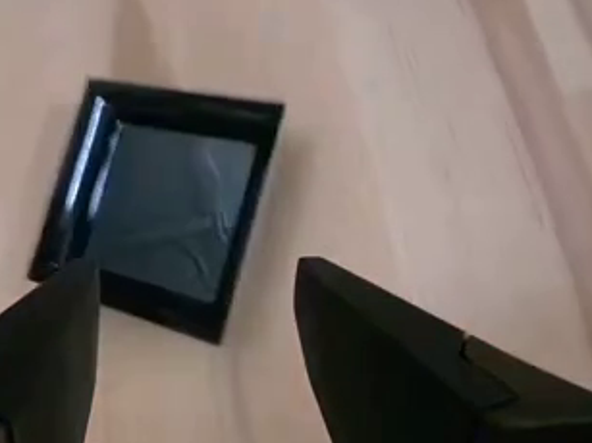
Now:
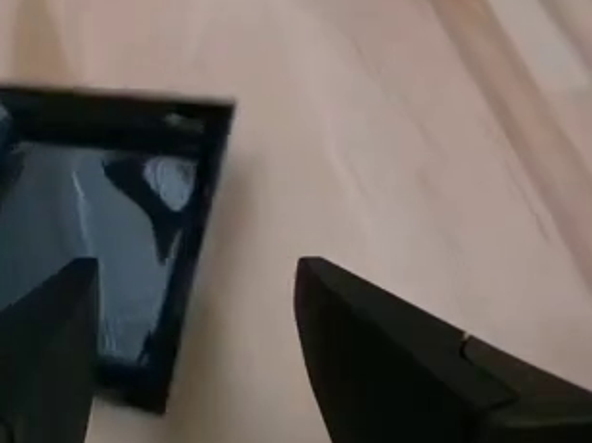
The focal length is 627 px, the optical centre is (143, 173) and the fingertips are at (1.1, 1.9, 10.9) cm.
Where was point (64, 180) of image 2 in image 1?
[155, 157]
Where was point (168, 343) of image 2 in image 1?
[228, 289]
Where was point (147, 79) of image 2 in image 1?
[221, 69]
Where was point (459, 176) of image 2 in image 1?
[472, 164]
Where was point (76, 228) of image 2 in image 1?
[163, 195]
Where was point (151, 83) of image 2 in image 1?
[223, 77]
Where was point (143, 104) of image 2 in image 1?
[214, 101]
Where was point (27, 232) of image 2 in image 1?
[128, 199]
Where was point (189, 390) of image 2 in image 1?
[244, 327]
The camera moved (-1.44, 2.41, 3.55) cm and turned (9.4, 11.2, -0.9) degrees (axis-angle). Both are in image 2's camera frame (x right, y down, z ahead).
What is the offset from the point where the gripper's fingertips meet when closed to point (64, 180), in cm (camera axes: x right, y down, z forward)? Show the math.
Same point in image 1: (155, 157)
Lens distortion: small
Without the rotation = (155, 157) rotated by (-9.4, -11.2, 0.9) degrees = (30, 261)
Shift in y = 261 − 180 = 81 px
Pixels from centre = 261 − 173 = 88 px
Depth = (focal length × move down − pixels from centre × move ahead) ÷ shift = (627 × 2.41 − 88 × 3.55) ÷ 81 = (1511.07 − 312.4) ÷ 81 = 1198.67 ÷ 81 = 14.8 cm
Right of the camera = (x − centre x) × depth ÷ focal length = (64 − 143) × 14.8 ÷ 627 = -1.9 cm
Down from the camera = (y − centre y) × depth ÷ focal length = (180 − 173) × 14.8 ÷ 627 = 0.2 cm
From the fingertips = (right, down, depth) − fingertips = (-1.9, 0.2, 14.8) − (1.1, 1.9, 10.9) = (-3.0, -1.7, 3.9) cm
Would the fingertips close on that exact spot? no
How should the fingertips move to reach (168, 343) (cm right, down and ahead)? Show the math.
Same point in image 1: (228, 289)
Lens distortion: small
Without the rotation = (228, 289) rotated by (-9.4, -11.2, 0.9) degrees = (103, 399)
Shift in x = 103 − 168 = -65 px
Pixels from centre = 103 − 143 = -40 px
Depth = (focal length × move right − pixels from centre × move ahead) ÷ shift = (627 × (-1.44) − (-40) × 3.55) ÷ (-65) = (-902.88 − (-142)) ÷ (-65) = -760.88 ÷ (-65) = 11.7 cm
Right of the camera = (x − centre x) × depth ÷ focal length = (168 − 143) × 11.7 ÷ 627 = 0.5 cm
Down from the camera = (y − centre y) × depth ÷ focal length = (343 − 173) × 11.7 ÷ 627 = 3.2 cm
From the fingertips = (right, down, depth) − fingertips = (0.5, 3.2, 11.7) − (1.1, 1.9, 10.9) = (-0.6, 1.3, 0.8) cm
Would the fingertips close on that exact spot? maybe
